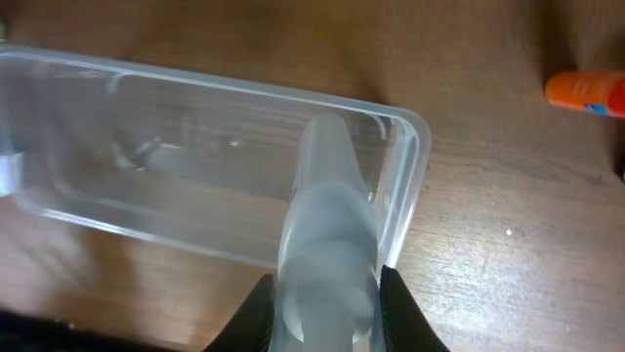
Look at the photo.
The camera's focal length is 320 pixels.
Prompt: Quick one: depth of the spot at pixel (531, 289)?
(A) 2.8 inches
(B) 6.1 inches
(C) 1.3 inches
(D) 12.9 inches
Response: D

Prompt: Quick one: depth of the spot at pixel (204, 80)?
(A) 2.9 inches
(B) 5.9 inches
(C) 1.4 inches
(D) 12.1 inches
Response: D

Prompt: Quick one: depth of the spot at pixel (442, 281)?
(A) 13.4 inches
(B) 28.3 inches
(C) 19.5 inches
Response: A

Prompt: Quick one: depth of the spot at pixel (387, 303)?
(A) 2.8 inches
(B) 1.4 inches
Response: A

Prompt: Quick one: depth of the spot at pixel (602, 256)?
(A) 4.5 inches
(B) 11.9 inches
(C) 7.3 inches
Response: B

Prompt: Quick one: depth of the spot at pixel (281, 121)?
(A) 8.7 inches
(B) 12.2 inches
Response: B

